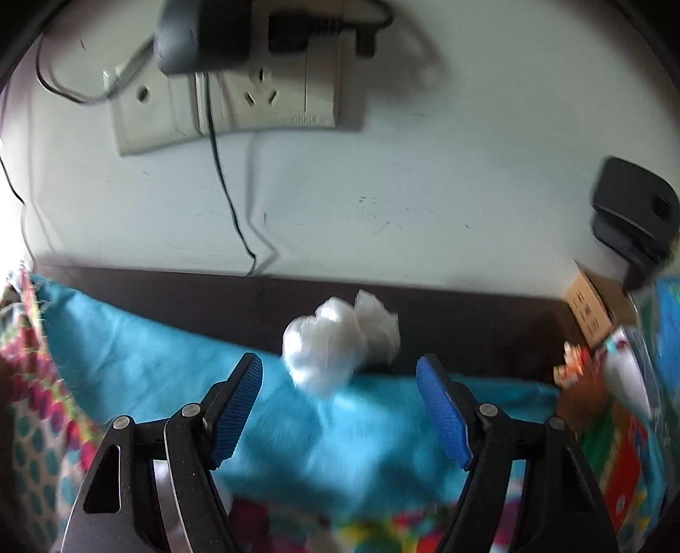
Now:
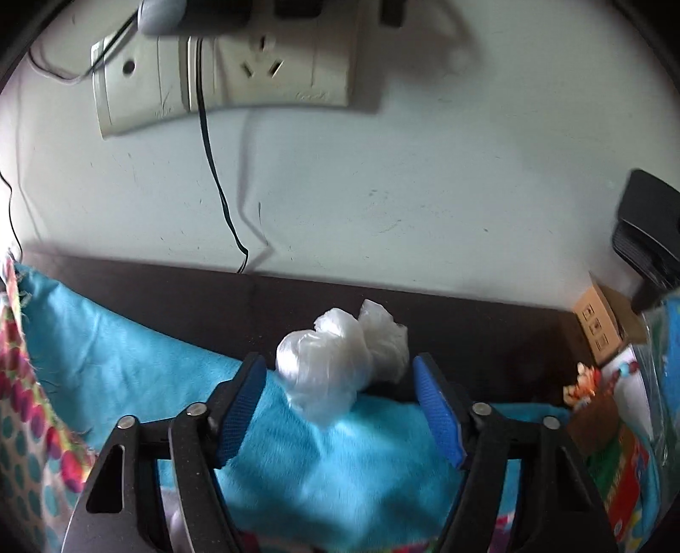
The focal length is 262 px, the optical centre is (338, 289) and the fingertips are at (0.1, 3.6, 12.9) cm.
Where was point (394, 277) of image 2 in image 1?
[391, 275]
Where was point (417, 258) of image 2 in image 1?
[408, 256]
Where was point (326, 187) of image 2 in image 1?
[322, 196]
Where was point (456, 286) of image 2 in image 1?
[447, 280]
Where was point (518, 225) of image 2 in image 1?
[498, 220]
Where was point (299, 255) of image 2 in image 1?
[302, 257]
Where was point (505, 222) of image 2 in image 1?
[486, 218]
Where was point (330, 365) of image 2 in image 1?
[328, 348]
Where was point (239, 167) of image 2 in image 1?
[245, 183]
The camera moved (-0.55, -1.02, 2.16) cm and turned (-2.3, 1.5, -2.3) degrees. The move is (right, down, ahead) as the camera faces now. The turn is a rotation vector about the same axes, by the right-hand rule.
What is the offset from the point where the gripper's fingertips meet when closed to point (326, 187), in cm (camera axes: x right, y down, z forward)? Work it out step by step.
Same point in image 1: (322, 196)
Lens distortion: small
Without the rotation = (322, 196) rotated by (2.3, -1.5, 2.3) degrees = (319, 183)
Parallax in x = 319 − 326 = -7 px, too small to triangulate
Depth ≈ 14.6 cm
Right of the camera ≈ -0.7 cm
Down from the camera ≈ -6.0 cm
Offset = (right, down, depth) − fingertips = (-0.7, -6.0, 14.6) − (0.1, 3.6, 12.9) = (-0.8, -9.6, 1.7) cm
Between the fingers? no
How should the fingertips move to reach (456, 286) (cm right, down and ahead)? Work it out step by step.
Same point in image 1: (447, 280)
Lens distortion: too large to triangulate
Depth ≈ 19.1 cm
Right of the camera ≈ 9.3 cm
Down from the camera ≈ -0.2 cm
Offset = (right, down, depth) − fingertips = (9.3, -0.2, 19.1) − (0.1, 3.6, 12.9) = (9.2, -3.8, 6.2) cm
Between the fingers? no
